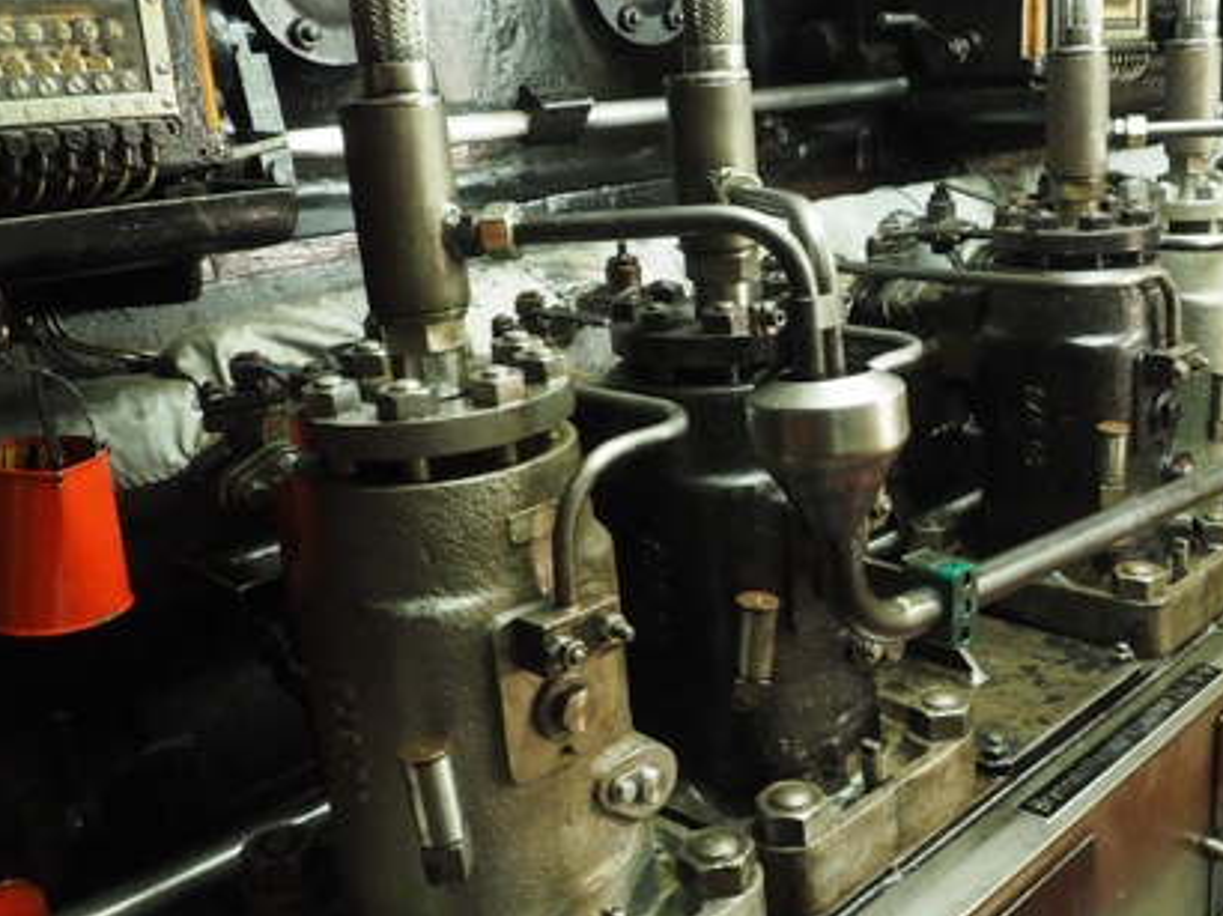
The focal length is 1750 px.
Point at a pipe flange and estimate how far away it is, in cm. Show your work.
Location: (442, 422)
Edges: (308, 446), (571, 401)
Span in pixels = sqrt((571 - 308)**2 + (446 - 401)**2) = 267 px
Actual span ~ 17.8 cm
Distance from the camera = focal length * actual span / span in pixels = 1750 * 17.8 / 267 = 116.7 cm
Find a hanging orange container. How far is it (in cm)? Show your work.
Location: (46, 532)
Edges: (37, 371), (58, 634)
Span in pixels = sqrt((58 - 37)**2 + (634 - 371)**2) = 264 px
Actual span ~ 20.1 cm
Distance from the camera = focal length * actual span / span in pixels = 1750 * 20.1 / 264 = 133.2 cm
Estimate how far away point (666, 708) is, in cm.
146.7
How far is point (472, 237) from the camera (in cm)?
118.7
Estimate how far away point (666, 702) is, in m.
1.466
